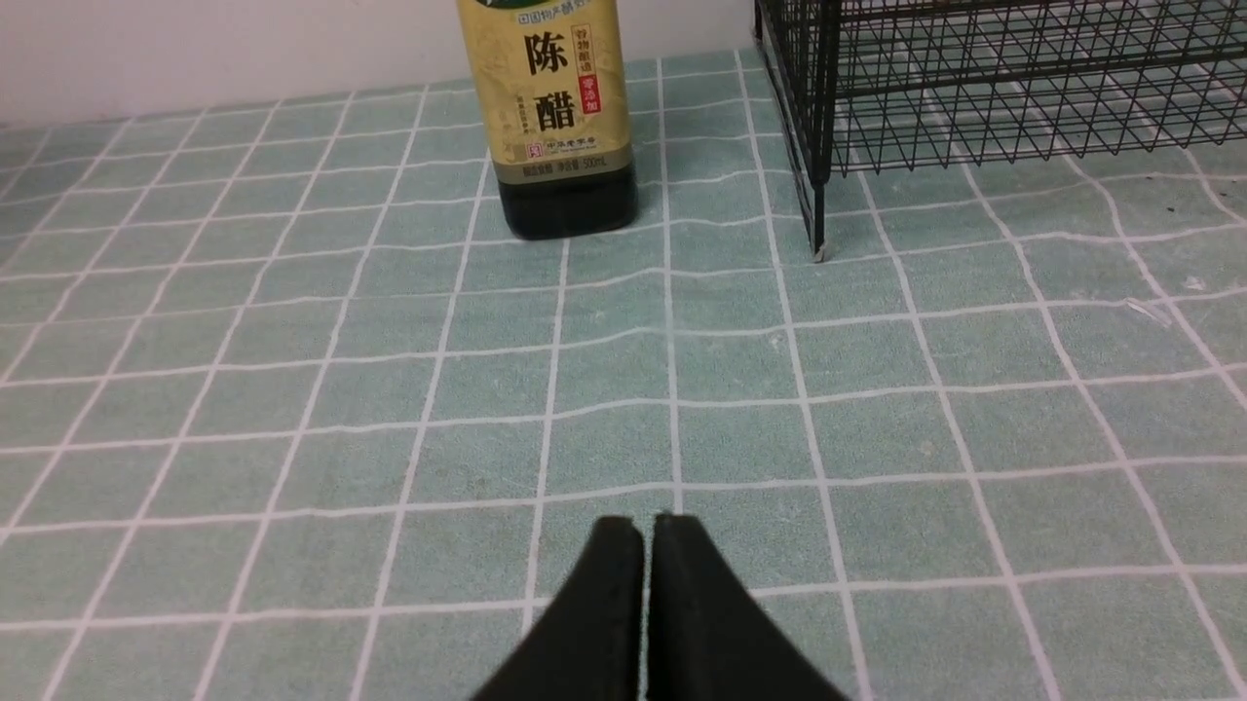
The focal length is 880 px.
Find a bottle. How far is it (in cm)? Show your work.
Pixel: (543, 42)
Endpoints: (484, 122), (626, 105)
Size in the image = √((626 - 484)² + (122 - 105)²) = 143 px
Real size ≈ 5.9 cm
Distance from the camera = focal length × real size / size in the image = 880 × 5.9 / 143 = 36.3 cm
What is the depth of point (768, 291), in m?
0.360
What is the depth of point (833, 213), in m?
0.399
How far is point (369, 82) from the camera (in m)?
0.561
